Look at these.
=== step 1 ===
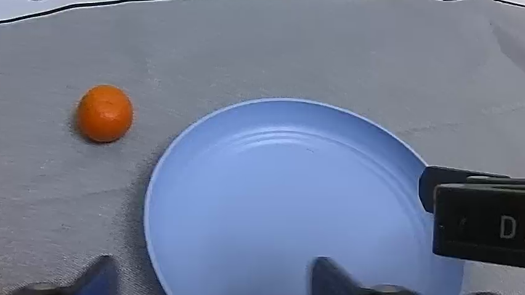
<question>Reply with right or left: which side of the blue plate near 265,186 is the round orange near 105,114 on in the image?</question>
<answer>left</answer>
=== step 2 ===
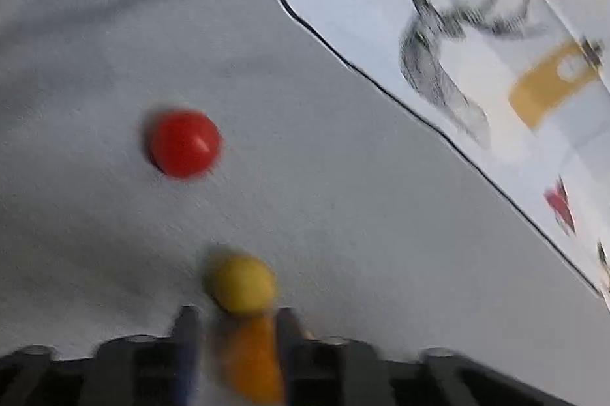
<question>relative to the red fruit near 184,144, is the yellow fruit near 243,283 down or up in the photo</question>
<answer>down</answer>
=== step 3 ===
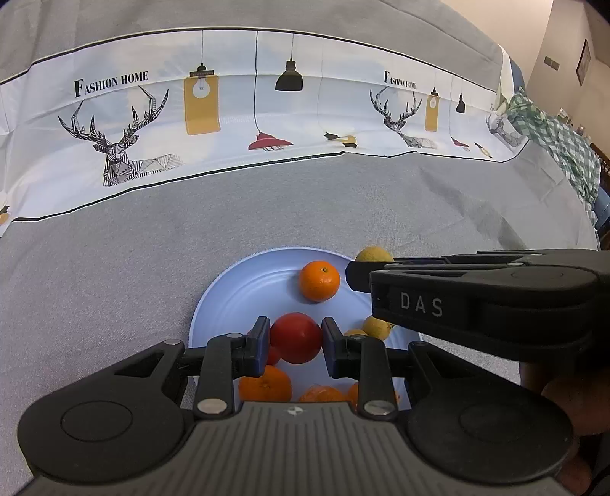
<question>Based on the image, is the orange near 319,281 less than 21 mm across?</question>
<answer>nope</answer>
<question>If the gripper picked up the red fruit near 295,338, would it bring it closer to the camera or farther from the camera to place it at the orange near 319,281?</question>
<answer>farther</answer>
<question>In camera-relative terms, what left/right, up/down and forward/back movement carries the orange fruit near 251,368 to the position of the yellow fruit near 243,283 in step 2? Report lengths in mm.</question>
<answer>left: 4 mm; up: 34 mm; forward: 14 mm</answer>
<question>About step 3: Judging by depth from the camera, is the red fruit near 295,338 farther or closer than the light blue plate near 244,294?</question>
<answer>closer</answer>
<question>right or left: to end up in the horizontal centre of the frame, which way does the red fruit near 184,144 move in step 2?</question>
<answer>right</answer>
